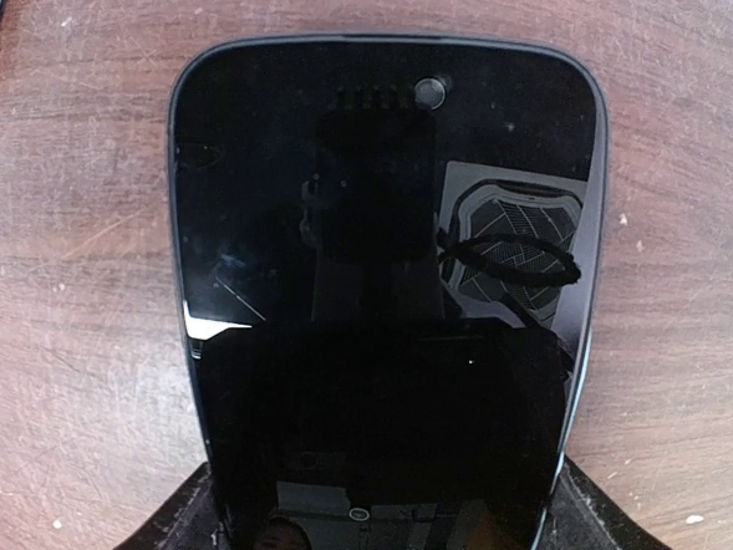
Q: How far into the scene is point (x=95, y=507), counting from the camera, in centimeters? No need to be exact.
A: Point (x=95, y=507) is at a depth of 10 centimetres.
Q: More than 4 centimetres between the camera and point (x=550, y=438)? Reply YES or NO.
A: YES
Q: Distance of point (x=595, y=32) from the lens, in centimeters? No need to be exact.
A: The range from the camera to point (x=595, y=32) is 8 centimetres.
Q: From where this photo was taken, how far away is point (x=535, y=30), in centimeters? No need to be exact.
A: The camera is separated from point (x=535, y=30) by 8 centimetres.
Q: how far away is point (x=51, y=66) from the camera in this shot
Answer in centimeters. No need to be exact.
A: In this image, the depth of point (x=51, y=66) is roughly 8 centimetres.
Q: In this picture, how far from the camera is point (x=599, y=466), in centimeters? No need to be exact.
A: The depth at point (x=599, y=466) is 9 centimetres.
